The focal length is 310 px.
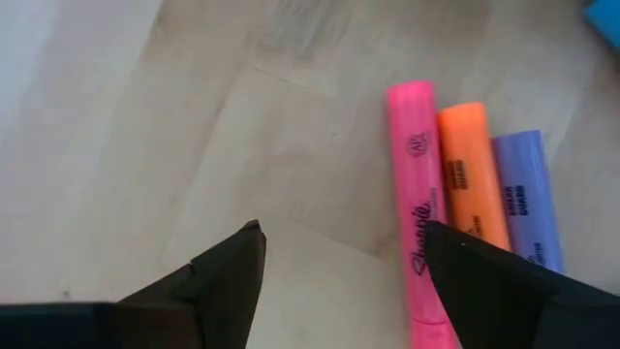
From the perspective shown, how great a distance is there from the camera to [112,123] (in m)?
0.14

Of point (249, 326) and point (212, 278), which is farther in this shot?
point (249, 326)

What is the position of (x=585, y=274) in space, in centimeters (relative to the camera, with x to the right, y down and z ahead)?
(11.0, 3.9, 12.5)

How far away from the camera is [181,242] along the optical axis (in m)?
0.14

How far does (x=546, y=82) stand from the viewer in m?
0.13

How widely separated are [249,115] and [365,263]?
3.21 inches

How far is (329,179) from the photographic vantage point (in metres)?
0.14

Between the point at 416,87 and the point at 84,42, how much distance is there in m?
0.15

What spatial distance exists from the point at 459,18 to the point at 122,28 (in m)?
0.15

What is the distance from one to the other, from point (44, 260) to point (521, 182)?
20.9cm

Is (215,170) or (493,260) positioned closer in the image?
(493,260)

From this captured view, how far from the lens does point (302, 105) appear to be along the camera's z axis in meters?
0.14

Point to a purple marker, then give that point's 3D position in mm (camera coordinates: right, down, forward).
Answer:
[524,189], at (78, 4, 115)

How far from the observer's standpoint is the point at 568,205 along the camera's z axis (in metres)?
0.13

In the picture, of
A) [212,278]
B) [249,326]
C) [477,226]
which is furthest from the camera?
[477,226]

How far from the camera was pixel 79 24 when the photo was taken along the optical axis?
14.9 centimetres

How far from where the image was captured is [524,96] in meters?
0.13

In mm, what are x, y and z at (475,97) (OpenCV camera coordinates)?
(68, -34, 131)
